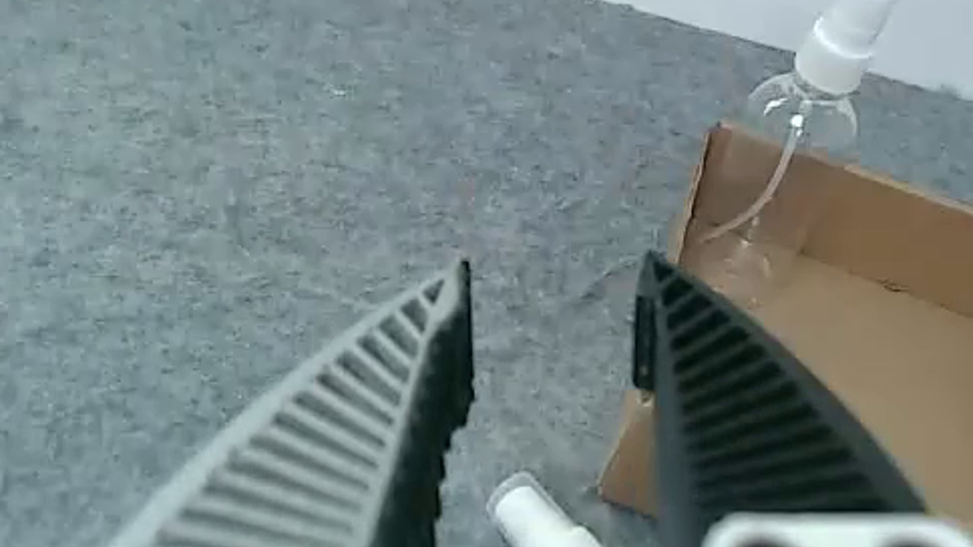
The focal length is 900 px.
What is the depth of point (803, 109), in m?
0.363
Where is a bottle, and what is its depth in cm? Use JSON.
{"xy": [801, 107], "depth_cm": 36.4}
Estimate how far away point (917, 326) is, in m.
0.428
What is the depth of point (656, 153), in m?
0.471
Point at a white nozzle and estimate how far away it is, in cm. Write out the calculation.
Position in the image: (833, 61)
Edges: (822, 16), (872, 41)
Size in pixels = √((872 - 822)² + (41 - 16)²) = 56 px
Real size ≈ 2.0 cm
Distance from the camera = focal length × real size / size in pixels = 900 × 2.0 / 56 = 32.1 cm
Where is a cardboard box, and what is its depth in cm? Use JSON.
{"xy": [943, 318], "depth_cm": 43.5}
